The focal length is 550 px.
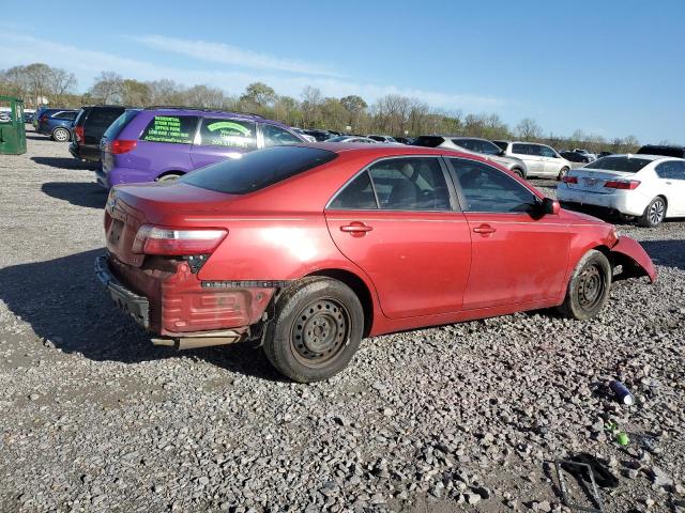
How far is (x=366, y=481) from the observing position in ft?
9.30

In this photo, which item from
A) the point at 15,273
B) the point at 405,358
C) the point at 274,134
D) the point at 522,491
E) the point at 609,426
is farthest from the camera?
the point at 274,134

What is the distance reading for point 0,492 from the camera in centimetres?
257

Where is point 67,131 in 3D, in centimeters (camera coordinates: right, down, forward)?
(-1480, -672, 2977)

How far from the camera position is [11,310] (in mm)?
4789

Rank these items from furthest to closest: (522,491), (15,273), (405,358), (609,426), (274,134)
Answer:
(274,134) > (15,273) > (405,358) > (609,426) > (522,491)

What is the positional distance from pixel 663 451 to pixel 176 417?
115 inches

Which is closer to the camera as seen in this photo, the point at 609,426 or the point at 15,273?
the point at 609,426

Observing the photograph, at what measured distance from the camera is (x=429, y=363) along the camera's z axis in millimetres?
4312

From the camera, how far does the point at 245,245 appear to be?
11.2ft

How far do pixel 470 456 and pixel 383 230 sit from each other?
5.29 feet

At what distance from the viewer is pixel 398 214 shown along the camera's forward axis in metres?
4.09

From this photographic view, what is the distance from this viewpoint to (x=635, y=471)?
3062mm

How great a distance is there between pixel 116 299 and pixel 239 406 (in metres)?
1.09

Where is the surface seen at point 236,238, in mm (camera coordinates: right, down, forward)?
(-653, -108, 3389)

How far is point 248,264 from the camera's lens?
343 cm

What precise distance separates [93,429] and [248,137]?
7309 mm

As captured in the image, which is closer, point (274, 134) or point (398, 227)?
point (398, 227)

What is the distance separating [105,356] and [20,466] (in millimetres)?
1319

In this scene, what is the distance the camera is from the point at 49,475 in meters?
2.70

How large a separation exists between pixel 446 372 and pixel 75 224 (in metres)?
6.66

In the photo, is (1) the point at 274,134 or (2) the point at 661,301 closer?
(2) the point at 661,301

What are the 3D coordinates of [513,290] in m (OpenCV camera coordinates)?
(1.47, 0.29, 4.76)
